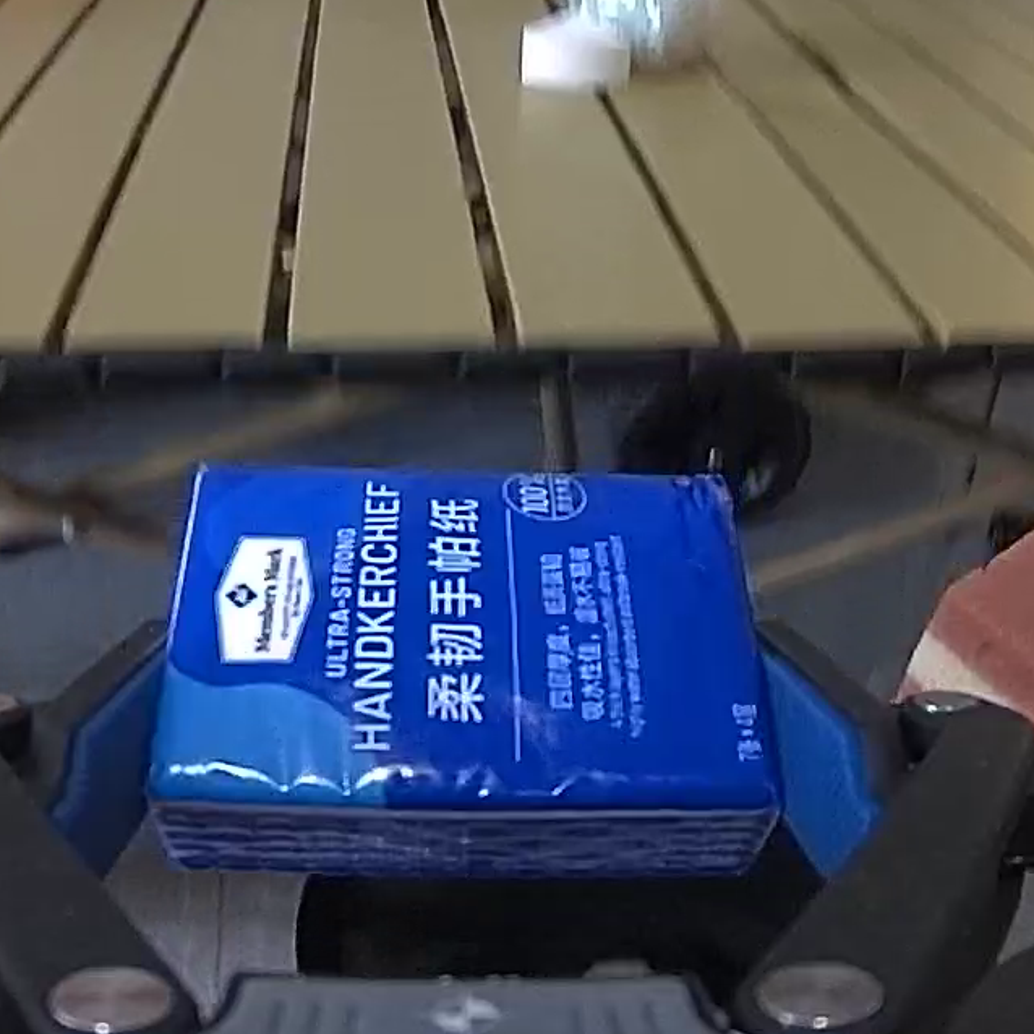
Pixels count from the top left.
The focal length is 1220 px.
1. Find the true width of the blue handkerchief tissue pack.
6.4 cm
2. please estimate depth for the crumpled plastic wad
Somewhere near 47.8 cm.
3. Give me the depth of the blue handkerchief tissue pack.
12.3 cm from the camera.
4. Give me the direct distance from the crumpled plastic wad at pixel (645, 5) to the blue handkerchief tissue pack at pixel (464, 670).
That's roughly 40.2 cm.
